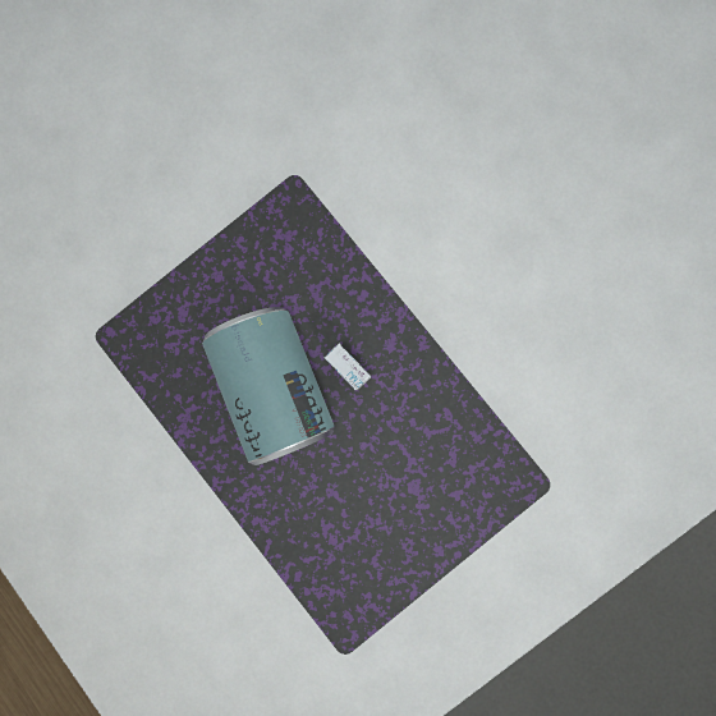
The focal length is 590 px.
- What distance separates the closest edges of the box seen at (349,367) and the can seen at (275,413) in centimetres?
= 1.5
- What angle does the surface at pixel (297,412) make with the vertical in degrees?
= 61
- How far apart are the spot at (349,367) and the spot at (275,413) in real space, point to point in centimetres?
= 6.5
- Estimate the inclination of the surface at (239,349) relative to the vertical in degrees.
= 83
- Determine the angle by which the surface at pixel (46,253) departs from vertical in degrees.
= 90
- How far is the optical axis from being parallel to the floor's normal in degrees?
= 3
